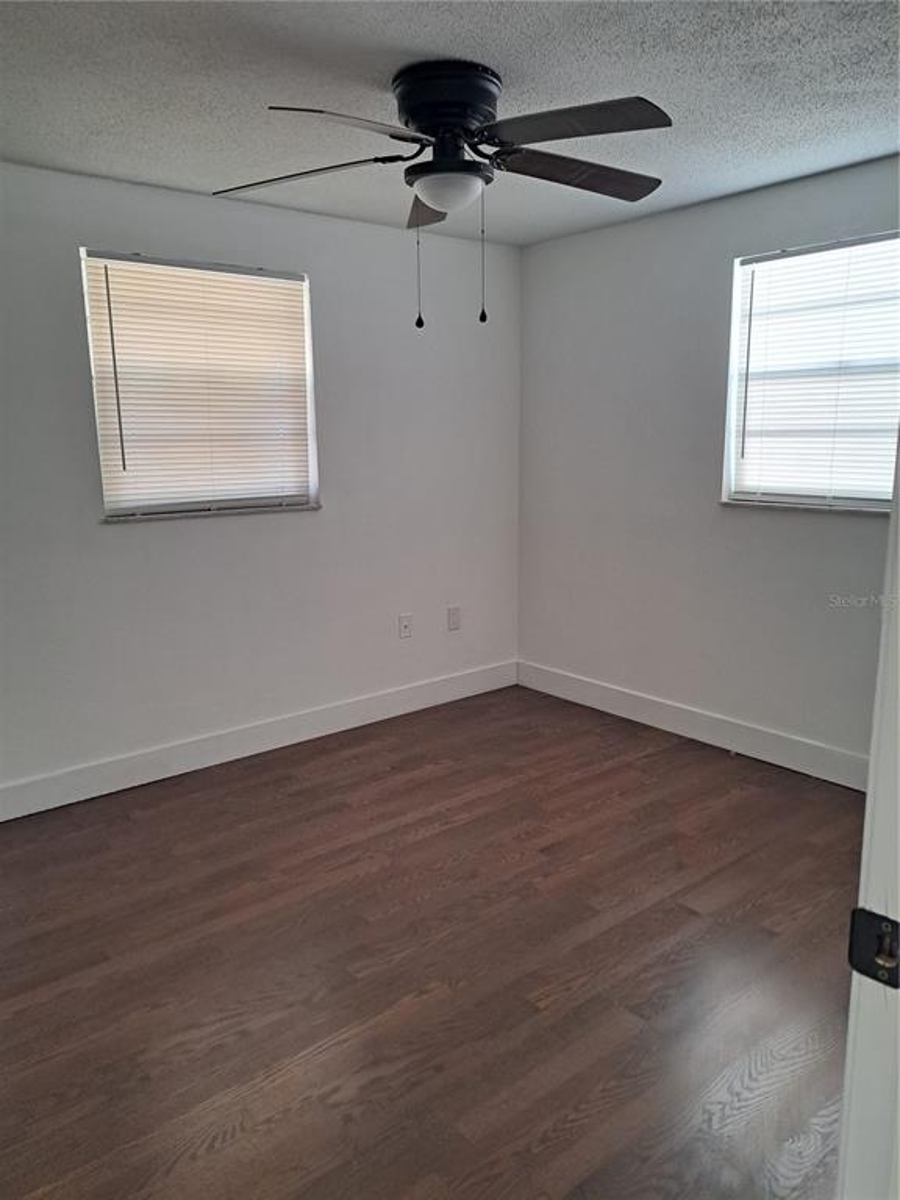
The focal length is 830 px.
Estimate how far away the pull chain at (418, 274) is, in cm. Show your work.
Opposite edges: (420, 230), (420, 331)
Real size ≈ 28.4 cm
Apparent size = 331 − 230 = 101 px
Distance = focal length × real size / apparent size = 830 × 28.4 / 101 = 233.4 cm
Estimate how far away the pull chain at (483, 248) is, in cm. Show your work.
Opposite edges: (483, 188), (483, 324)
Real size ≈ 36.5 cm
Apparent size = 324 − 188 = 136 px
Distance = focal length × real size / apparent size = 830 × 36.5 / 136 = 222.8 cm
